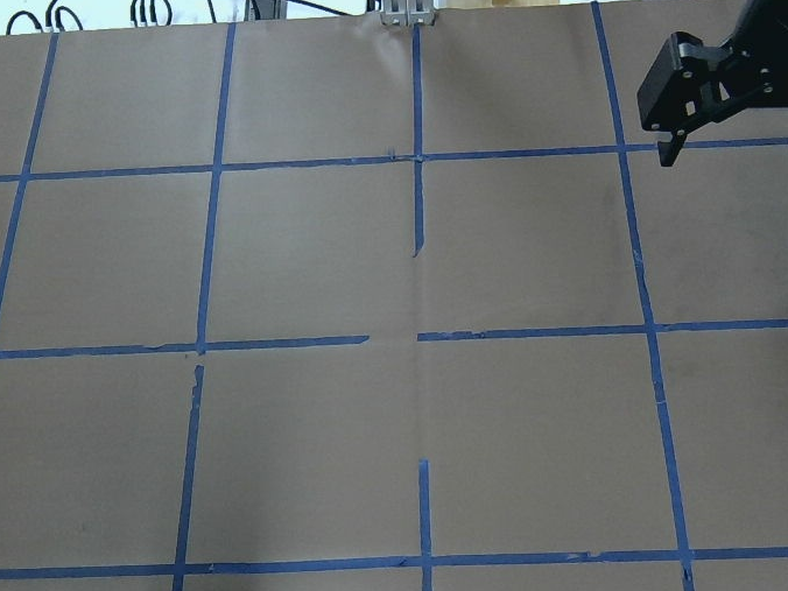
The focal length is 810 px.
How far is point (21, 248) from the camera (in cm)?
95.5
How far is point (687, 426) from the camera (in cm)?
82.9
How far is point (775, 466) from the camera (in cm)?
80.5
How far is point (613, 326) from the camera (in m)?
0.875
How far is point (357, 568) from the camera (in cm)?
78.6
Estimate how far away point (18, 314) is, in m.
0.922
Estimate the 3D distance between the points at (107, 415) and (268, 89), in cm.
46.1
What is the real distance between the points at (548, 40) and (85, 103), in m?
0.600
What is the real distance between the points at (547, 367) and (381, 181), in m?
0.305
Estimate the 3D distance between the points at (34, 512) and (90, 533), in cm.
6.7
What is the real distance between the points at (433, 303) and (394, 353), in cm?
7.4
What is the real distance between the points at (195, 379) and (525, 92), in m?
0.533
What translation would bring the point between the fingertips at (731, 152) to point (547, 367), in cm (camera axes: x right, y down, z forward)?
-7.4, 15.5, 30.0
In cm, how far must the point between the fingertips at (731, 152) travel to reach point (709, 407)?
34.6
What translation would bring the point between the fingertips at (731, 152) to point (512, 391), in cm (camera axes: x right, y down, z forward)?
-11.2, 17.9, 29.2
